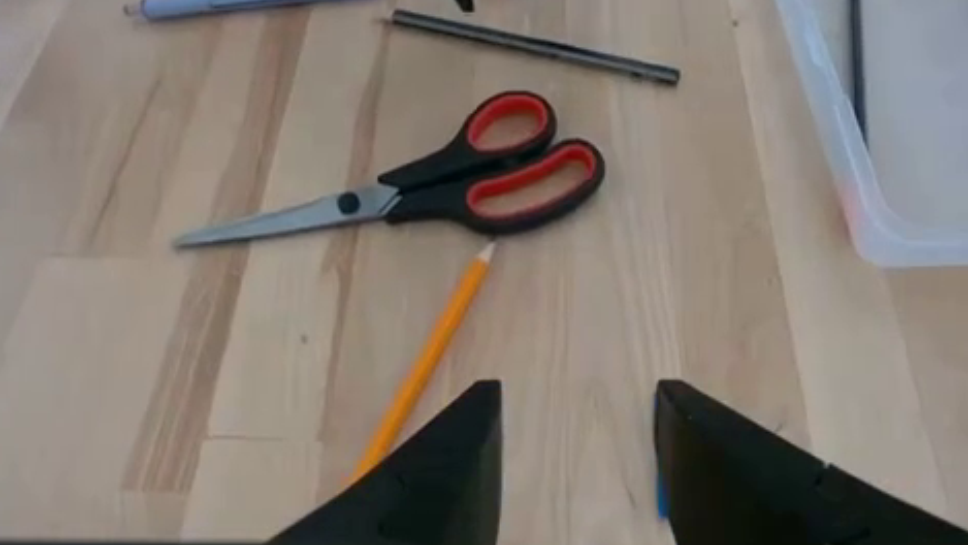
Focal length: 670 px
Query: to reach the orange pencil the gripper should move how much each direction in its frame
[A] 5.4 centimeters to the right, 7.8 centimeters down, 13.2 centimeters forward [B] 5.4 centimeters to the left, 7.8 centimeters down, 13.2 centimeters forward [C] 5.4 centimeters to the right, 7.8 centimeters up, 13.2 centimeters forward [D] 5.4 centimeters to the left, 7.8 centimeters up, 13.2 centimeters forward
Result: B
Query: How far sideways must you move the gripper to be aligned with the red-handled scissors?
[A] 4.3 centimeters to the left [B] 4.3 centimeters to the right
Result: A
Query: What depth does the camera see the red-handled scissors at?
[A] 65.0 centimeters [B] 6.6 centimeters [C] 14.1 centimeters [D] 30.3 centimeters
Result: D
